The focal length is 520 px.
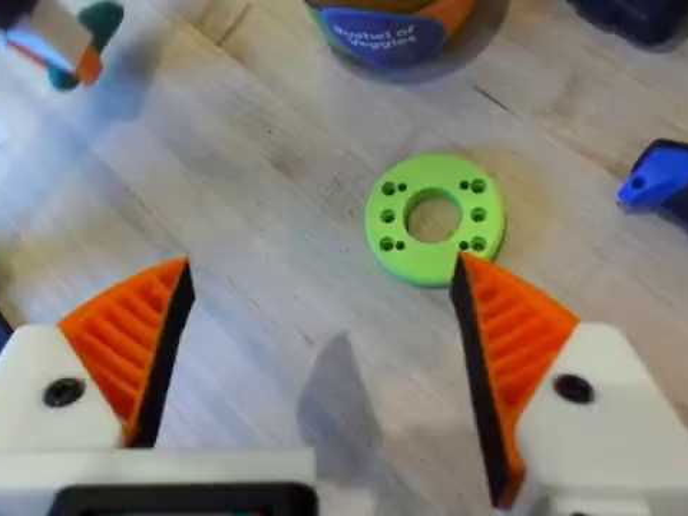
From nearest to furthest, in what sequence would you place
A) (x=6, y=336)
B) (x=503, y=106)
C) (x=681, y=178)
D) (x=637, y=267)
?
(x=681, y=178) → (x=637, y=267) → (x=503, y=106) → (x=6, y=336)

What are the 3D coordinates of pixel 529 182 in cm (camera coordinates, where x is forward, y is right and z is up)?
(35.5, 12.2, 5.0)

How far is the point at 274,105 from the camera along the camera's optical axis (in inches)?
16.14

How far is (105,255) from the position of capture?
41.3cm

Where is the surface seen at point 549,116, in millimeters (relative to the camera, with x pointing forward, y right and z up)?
(362, 138, 96)

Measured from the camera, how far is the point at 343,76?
40.2 cm

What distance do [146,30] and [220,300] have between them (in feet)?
0.850

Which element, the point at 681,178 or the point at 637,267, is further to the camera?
the point at 637,267

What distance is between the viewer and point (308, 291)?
0.371 metres

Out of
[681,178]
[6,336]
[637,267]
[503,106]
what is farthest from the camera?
[6,336]

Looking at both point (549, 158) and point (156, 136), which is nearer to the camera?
point (549, 158)

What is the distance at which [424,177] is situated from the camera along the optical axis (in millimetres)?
350

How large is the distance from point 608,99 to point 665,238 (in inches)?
3.89

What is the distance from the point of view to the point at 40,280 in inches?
16.61

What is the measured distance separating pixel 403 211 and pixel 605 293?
132mm

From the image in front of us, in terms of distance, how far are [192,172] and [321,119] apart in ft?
0.366

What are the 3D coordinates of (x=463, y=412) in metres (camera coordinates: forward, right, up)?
(0.333, 0.074, -0.096)

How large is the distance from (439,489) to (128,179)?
1.081ft

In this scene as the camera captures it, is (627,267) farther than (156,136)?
No

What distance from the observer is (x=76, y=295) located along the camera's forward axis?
16.22 inches

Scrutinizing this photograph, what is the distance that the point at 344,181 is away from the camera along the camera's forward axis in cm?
38.3

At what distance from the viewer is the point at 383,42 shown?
1.135ft

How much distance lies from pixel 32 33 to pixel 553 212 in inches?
14.77
